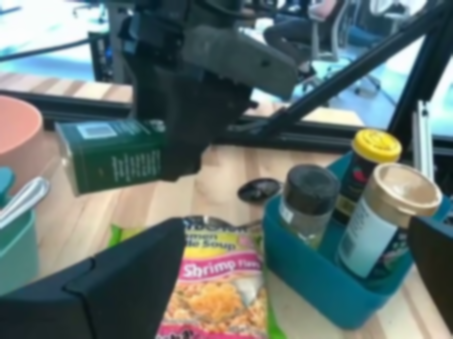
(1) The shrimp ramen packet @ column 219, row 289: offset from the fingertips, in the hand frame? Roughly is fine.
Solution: 0.05 m left; 0.11 m down; 0.10 m forward
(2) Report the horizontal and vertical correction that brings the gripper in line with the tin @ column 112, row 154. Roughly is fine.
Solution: 0.11 m left; 0.00 m up
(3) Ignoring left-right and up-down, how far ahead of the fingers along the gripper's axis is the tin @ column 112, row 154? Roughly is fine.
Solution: 0.08 m
